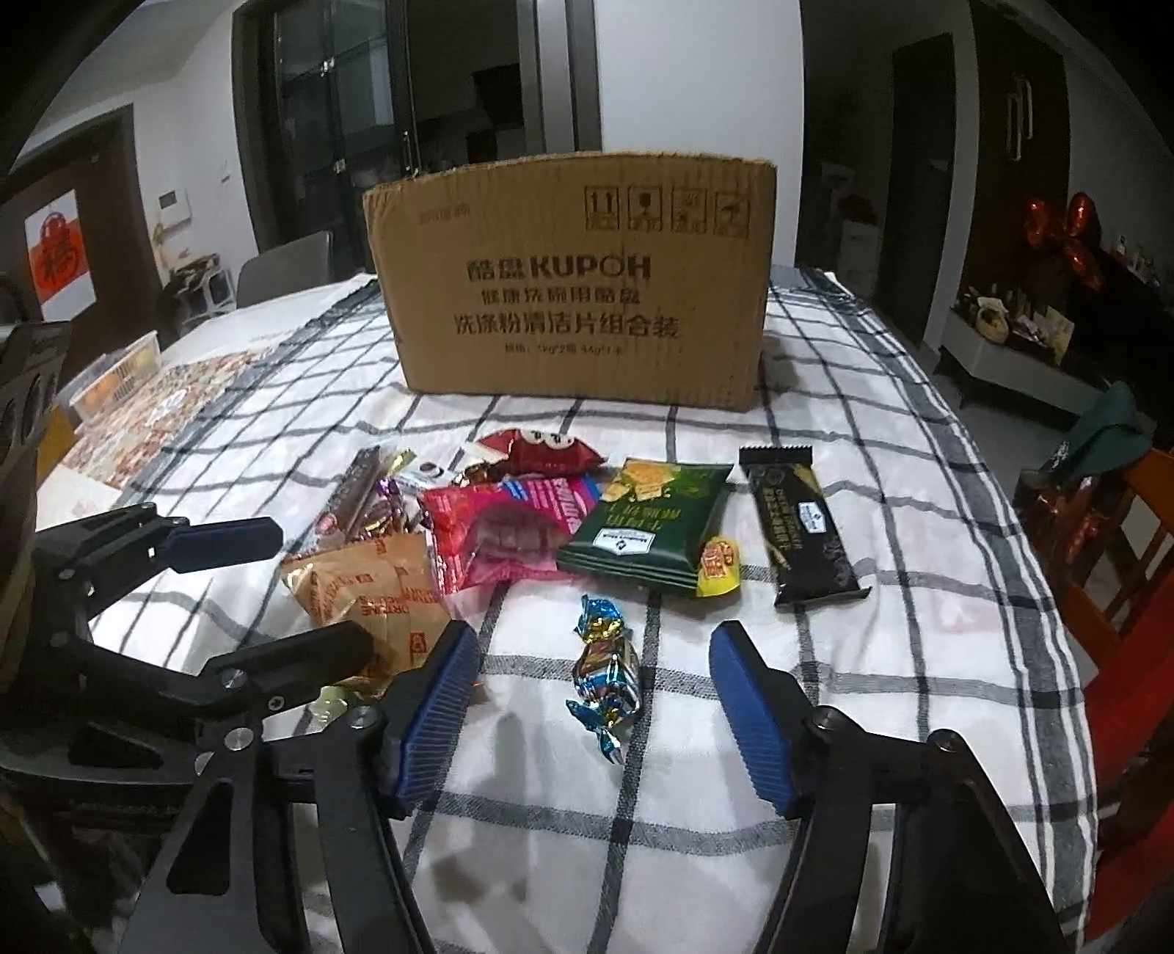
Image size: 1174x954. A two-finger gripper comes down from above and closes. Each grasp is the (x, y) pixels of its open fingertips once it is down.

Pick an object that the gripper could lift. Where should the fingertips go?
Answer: [[543, 679], [671, 677]]

